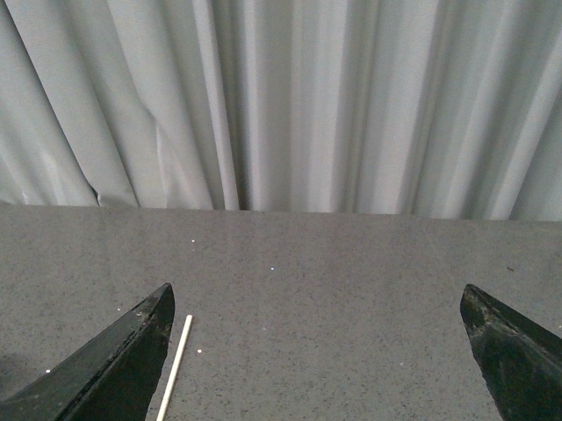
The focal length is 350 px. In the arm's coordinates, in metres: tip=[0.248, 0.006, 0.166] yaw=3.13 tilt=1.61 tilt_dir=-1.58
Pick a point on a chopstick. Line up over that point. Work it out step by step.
Chopstick: pixel (174, 369)
Where the gripper would land: below the picture
Gap right in the picture ≈ -0.136 m
Gap up in the picture ≈ 0.184 m
Picture right, in the arm's axes = (cos(yaw), sin(yaw)) = (cos(3.13), sin(3.13)) = (-1.000, 0.012)
Picture up, in the arm's axes = (-sin(yaw), cos(yaw)) = (-0.012, -1.000)
Move = gap right · picture right + gap up · picture up = -0.136 · (-1.000, 0.012) + 0.184 · (-0.012, -1.000) = (0.134, -0.186) m
Goal = tip + move = (0.248, 0.006) + (0.134, -0.186) = (0.382, -0.180) m
Length of the move = √(0.134² + (-0.186)²) = 0.229 m
Lined up before the move (within 0.02 m)? 0.229 ≥ 0.02, so no
